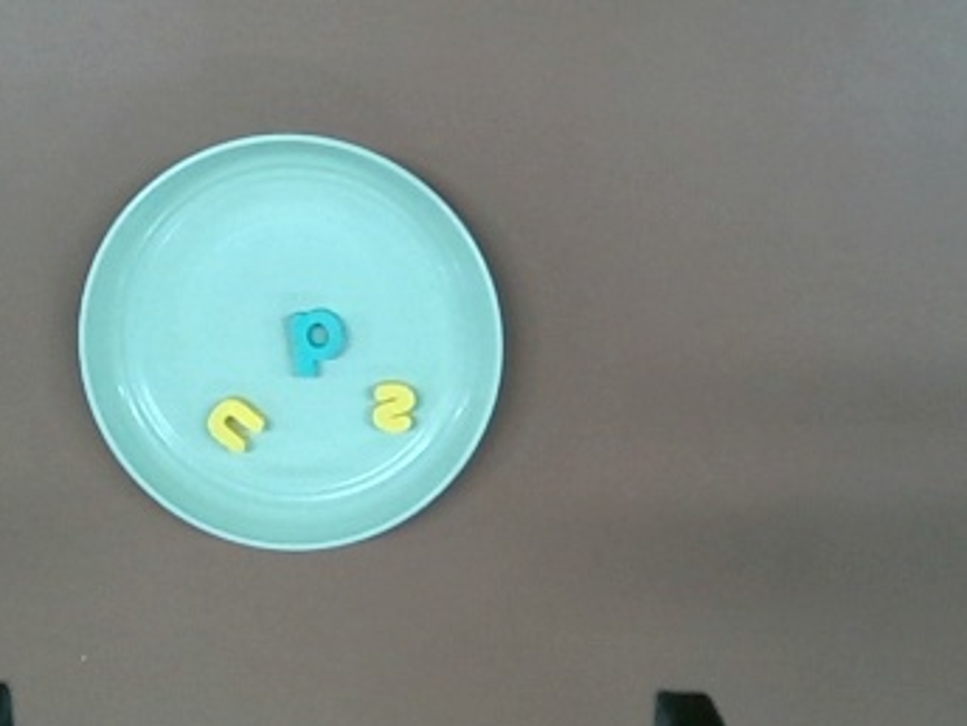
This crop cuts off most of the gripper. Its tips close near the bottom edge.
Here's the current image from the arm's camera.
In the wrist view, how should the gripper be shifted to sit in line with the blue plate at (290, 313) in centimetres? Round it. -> Roughly 5 cm left and 2 cm up.
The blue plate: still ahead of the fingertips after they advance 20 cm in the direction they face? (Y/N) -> Y
